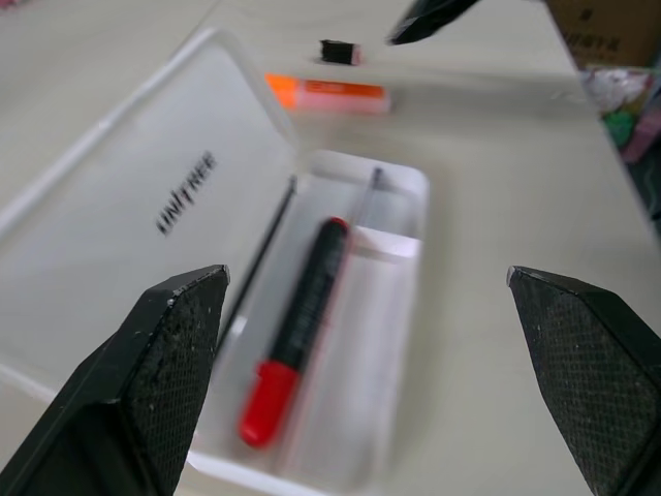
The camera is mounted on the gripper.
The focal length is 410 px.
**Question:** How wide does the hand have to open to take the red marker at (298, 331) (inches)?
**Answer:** Approximately 0.7 in

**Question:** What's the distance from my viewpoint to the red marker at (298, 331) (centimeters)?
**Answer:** Approximately 18.7 cm

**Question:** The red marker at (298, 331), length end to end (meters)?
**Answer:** Approximately 0.122 m

